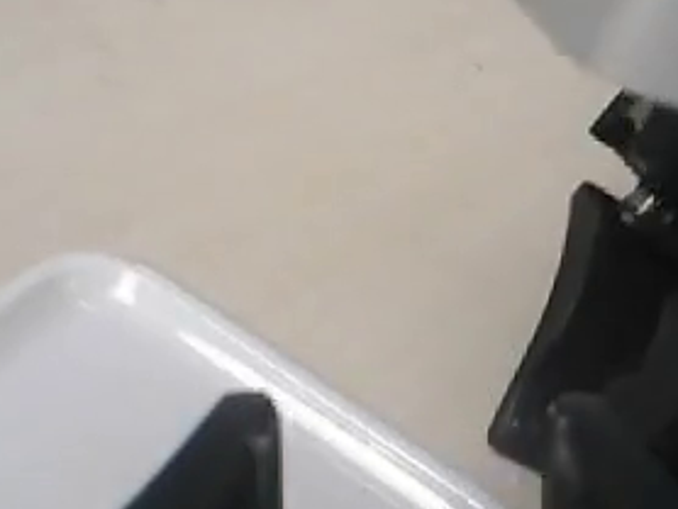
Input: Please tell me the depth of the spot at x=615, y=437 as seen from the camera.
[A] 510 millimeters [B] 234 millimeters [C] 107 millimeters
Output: C
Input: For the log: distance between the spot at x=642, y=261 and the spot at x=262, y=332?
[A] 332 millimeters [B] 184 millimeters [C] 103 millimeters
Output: B
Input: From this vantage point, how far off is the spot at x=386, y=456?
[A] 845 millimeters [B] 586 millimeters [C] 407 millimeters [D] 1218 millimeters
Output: C
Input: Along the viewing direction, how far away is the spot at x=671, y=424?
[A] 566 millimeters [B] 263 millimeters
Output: B
